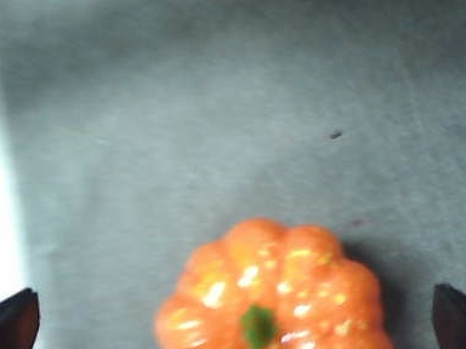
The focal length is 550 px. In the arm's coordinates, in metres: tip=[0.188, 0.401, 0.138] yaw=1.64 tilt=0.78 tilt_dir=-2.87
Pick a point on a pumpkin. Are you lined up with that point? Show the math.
Pumpkin: at (272, 339)
Spot straight below the gripper: (273, 333)
Gap right in the image ≈ 0.000 m
Gap up in the image ≈ -0.002 m
Image right, in the arm's axes = (cos(yaw), sin(yaw)) = (cos(1.64), sin(1.64)) = (-0.069, 0.998)
Image up, in the arm's axes = (-sin(yaw), cos(yaw)) = (-0.998, -0.069)
Move = gap right × image right + gap up × image up = 0.000 × (-0.069, 0.998) + (-0.002) × (-0.998, -0.069) = (0.002, 0.000) m
Goal = tip + move = (0.188, 0.401) + (0.002, 0.000) = (0.190, 0.401) m
Length of the move = √(0.002² + 0.000²) = 0.002 m
Lined up (within 0.02 m)? 0.002 < 0.02, so yes
